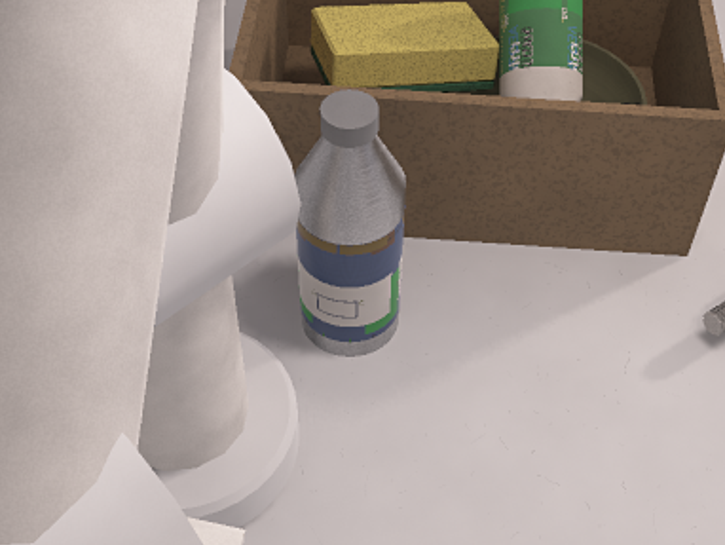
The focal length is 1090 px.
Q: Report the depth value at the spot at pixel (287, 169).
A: 18.4 in
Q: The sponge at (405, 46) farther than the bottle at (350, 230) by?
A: 5.0 in
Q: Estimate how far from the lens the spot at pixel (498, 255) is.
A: 28.6 in
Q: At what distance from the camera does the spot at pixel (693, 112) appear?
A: 25.2 in
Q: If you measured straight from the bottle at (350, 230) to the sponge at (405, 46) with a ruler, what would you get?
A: 7.1 in
